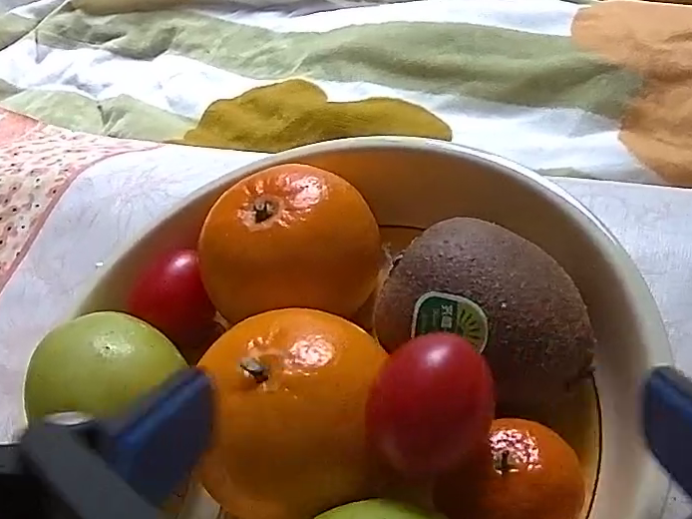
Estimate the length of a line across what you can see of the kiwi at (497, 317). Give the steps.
Real size: about 6.0 cm
Endpoints: (398, 260), (590, 370)
Size in pixels = sqrt((590 - 398)^2 + (370 - 260)^2) = 221 px
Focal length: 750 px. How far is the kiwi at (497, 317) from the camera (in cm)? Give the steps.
Depth = focal length * real size / size in pixels = 750 * 6.0 / 221 = 20.4 cm
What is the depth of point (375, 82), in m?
0.62
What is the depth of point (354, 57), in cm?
64.1
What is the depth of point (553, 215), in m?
0.22
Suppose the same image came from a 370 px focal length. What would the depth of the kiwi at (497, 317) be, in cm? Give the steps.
Depth = focal length * real size / size in pixels = 370 * 6.0 / 221 = 10.0 cm
